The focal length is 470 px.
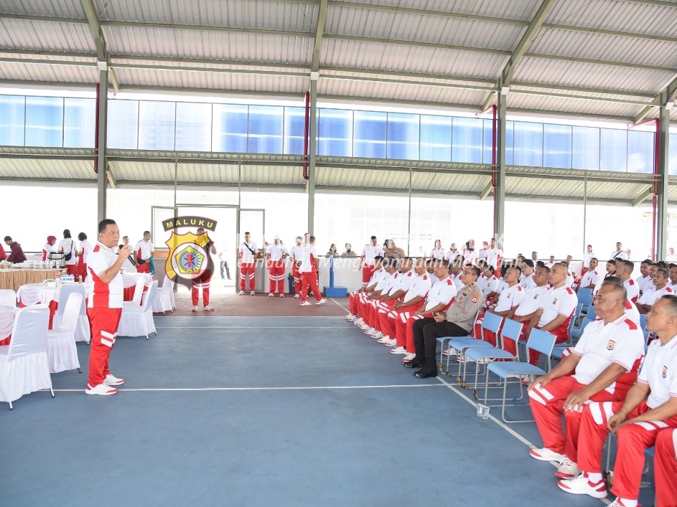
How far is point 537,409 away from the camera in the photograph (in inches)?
132

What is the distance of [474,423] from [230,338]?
14.5ft

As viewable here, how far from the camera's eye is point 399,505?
2.73 meters

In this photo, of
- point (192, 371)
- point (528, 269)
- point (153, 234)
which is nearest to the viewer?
point (192, 371)

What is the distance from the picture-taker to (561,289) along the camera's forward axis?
16.3 ft

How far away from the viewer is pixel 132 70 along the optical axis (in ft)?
44.9

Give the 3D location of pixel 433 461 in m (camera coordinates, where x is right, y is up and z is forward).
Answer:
(0.66, -1.44, 3.28)

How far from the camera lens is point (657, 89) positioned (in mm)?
15211

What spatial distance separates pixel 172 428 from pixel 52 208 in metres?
11.9

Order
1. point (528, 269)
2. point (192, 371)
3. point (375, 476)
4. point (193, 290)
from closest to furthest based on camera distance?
point (375, 476)
point (192, 371)
point (528, 269)
point (193, 290)

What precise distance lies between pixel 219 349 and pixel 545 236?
1239cm

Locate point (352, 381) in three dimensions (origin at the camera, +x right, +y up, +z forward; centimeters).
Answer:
(16, -140, 520)

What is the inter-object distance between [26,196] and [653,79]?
62.6 ft

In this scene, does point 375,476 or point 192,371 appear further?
point 192,371

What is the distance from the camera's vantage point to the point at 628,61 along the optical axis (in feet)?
46.5

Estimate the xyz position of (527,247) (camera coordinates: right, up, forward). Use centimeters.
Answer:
(613, 18, 1534)

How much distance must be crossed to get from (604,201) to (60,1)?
17.4 m

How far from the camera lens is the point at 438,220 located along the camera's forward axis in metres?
14.8

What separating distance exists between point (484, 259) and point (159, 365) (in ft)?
34.5

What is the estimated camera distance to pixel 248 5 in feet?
39.7

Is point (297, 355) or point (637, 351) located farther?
point (297, 355)

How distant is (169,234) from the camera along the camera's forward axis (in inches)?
522

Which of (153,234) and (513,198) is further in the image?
(513,198)
